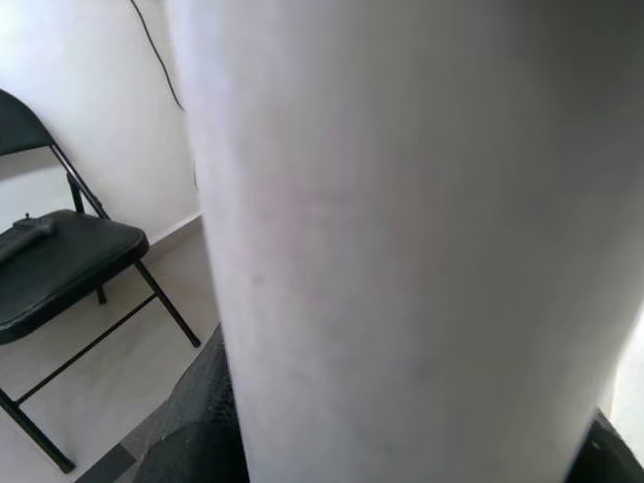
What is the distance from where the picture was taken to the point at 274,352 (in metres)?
0.064

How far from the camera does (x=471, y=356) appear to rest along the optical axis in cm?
5.8

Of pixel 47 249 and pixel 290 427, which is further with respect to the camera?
pixel 47 249

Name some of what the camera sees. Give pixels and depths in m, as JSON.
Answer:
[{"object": "black folding chair", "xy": [55, 265], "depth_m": 0.807}]

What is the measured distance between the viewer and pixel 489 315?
56mm

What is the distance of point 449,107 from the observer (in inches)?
1.97

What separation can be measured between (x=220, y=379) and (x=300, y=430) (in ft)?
0.056

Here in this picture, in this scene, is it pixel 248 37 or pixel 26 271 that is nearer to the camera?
pixel 248 37

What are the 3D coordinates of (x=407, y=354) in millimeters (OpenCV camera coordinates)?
(12, 16, 58)

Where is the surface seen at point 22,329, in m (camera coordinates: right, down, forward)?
(-0.516, 0.152, 0.722)

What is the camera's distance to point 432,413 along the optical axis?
0.204ft

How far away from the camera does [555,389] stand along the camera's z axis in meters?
0.063

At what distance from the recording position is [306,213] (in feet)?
0.182

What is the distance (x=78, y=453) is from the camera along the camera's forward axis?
876 mm

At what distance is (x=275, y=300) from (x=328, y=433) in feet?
0.073

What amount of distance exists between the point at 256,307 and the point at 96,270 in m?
0.858
